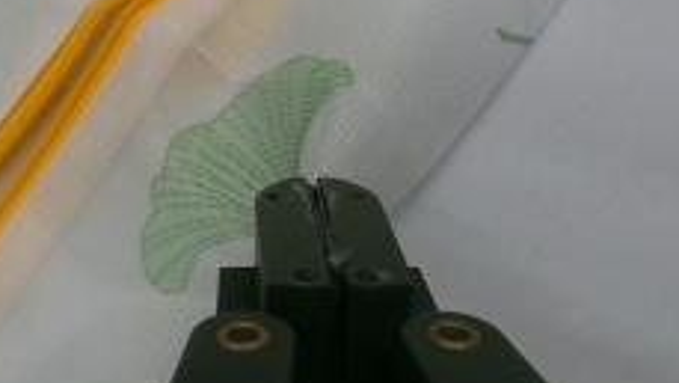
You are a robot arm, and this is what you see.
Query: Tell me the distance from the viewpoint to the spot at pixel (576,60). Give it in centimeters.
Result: Approximately 15.2 cm.
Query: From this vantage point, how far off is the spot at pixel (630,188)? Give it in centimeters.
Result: It's roughly 13.4 cm from the lens.
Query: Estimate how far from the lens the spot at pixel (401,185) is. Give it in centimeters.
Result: 13.1 cm or so.
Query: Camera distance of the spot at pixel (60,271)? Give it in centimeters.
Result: Close to 13.7 cm.
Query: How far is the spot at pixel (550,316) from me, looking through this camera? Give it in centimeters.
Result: About 12.2 cm from the camera.
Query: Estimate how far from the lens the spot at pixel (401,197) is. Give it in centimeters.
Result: It's 12.9 cm away.
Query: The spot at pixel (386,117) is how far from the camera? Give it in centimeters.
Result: 13.8 cm or so.
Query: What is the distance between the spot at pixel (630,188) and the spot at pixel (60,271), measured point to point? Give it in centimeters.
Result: About 12.0 cm.
